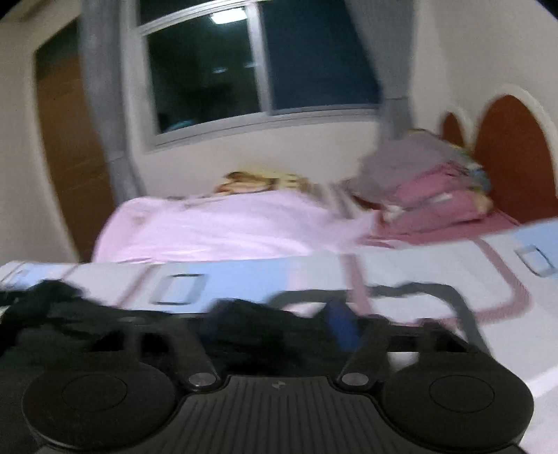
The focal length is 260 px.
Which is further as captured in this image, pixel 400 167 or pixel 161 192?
pixel 161 192

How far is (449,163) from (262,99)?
1141 millimetres

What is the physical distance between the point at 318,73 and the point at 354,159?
592mm

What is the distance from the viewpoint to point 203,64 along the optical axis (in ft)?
4.396

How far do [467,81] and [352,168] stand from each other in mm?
958

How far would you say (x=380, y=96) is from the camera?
1381mm

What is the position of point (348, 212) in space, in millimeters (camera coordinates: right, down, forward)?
(312, -122, 1159)

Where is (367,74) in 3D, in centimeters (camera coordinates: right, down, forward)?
(54.4, -103.0, 132.2)

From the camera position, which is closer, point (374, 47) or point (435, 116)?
point (374, 47)

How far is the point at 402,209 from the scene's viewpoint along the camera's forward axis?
96.2cm

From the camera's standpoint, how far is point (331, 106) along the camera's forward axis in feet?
4.741

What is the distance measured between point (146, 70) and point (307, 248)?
67.89 inches

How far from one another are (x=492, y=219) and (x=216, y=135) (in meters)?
1.603

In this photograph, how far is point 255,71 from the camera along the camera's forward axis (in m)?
1.362

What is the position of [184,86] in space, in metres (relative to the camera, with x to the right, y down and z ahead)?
(-0.631, -1.000, 1.409)

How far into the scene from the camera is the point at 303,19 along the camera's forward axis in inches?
45.96

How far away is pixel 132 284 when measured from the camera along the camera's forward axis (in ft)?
1.184

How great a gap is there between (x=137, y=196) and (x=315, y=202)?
145.3 cm

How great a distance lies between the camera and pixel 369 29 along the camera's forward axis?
3.534 ft

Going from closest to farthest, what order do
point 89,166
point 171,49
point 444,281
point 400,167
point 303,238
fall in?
point 444,281
point 303,238
point 400,167
point 171,49
point 89,166

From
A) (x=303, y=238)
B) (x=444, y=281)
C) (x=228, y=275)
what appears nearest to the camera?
(x=444, y=281)

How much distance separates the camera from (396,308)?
260 millimetres

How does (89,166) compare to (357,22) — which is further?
(89,166)
